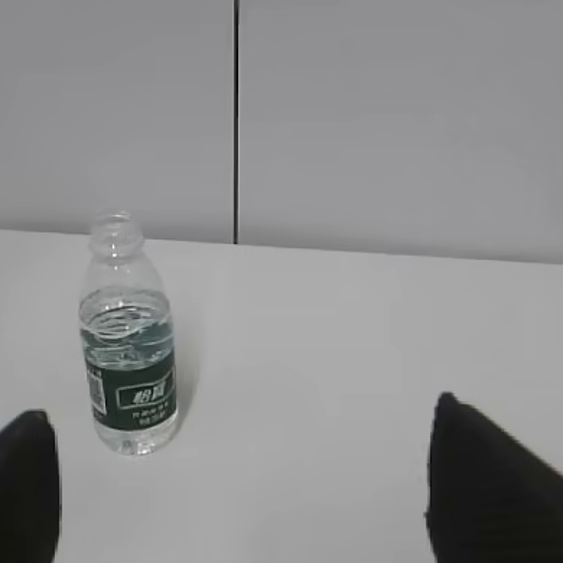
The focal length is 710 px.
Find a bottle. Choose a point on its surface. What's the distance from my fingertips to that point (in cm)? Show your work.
Where the fingertips would meet: at (243, 447), depth ~ 12.1 cm
Bottle: at (129, 341), depth ~ 45.1 cm
Ahead = object depth - fingertip depth = 45.1 - 12.1 = 33.0 cm
Right of the fingertips ~ -7.6 cm
Down from the fingertips ~ 0.2 cm
Distance = sqrt(ahead**2 + right**2 + down**2) = sqrt(33.0**2 + (-7.6)**2 + 0.2**2) = 33.9 cm
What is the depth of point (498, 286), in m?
0.70
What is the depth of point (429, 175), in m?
0.71
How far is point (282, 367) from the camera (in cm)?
58.6
